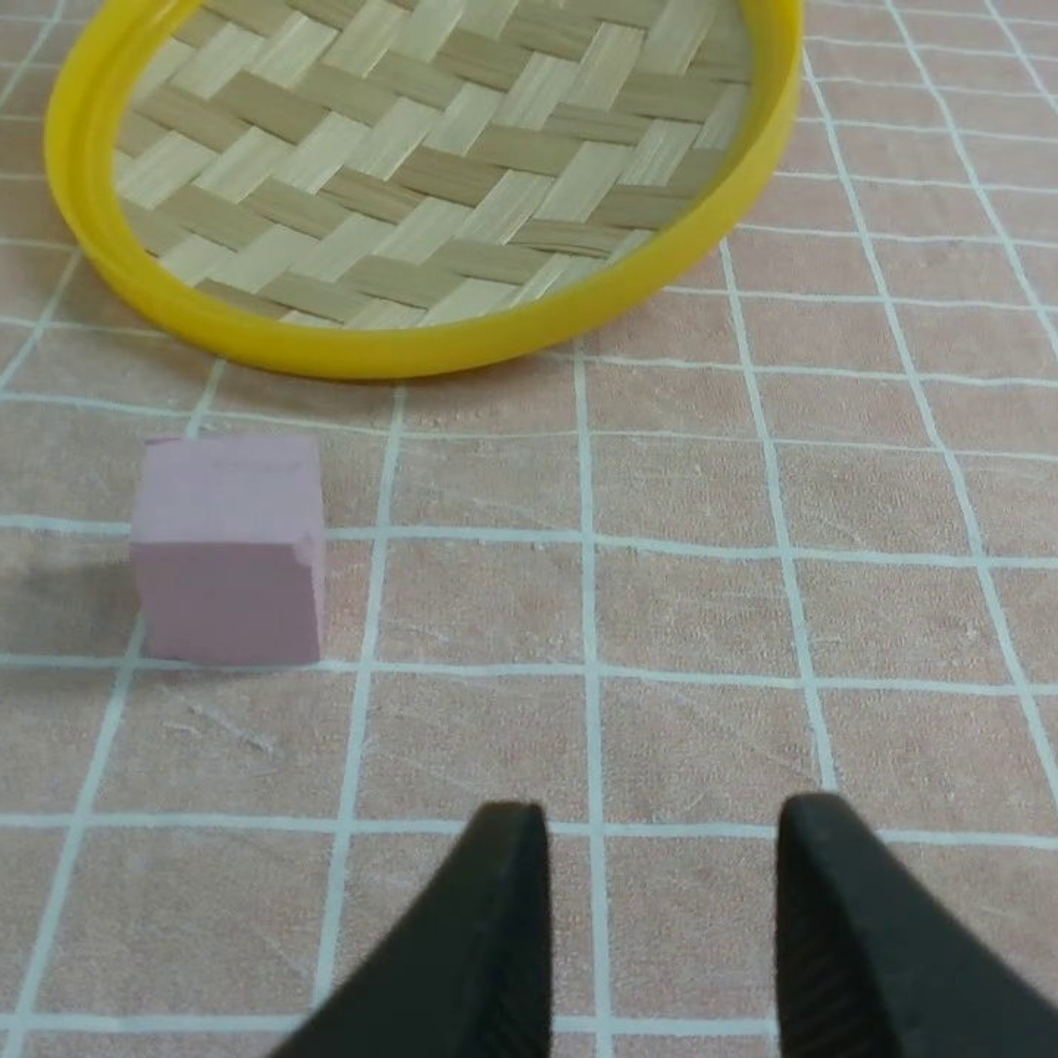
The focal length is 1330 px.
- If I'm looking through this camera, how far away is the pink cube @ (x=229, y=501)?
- 26.4 cm.
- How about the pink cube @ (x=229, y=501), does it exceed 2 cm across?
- Yes.
